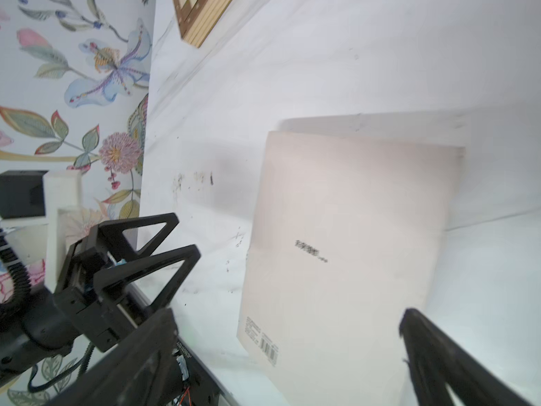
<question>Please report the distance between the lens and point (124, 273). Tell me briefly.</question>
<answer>It's 187 mm away.</answer>
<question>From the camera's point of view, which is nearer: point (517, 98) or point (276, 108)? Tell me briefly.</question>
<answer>Point (517, 98), I think.</answer>
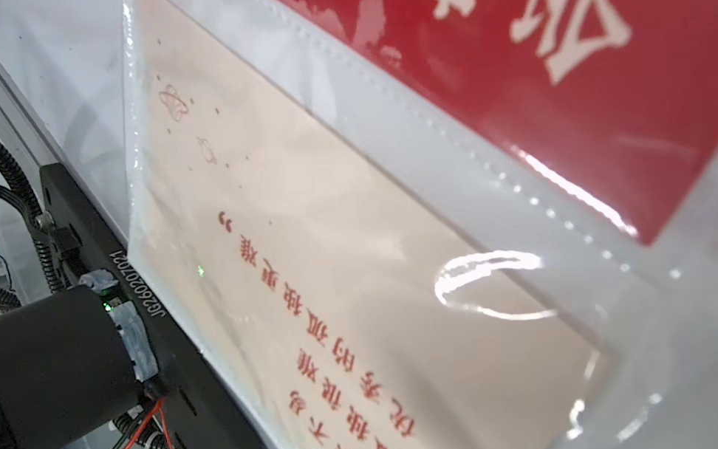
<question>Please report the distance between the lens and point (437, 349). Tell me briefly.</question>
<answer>It's 99 mm away.</answer>
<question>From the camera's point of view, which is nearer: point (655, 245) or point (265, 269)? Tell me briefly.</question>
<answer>Point (655, 245), I think.</answer>
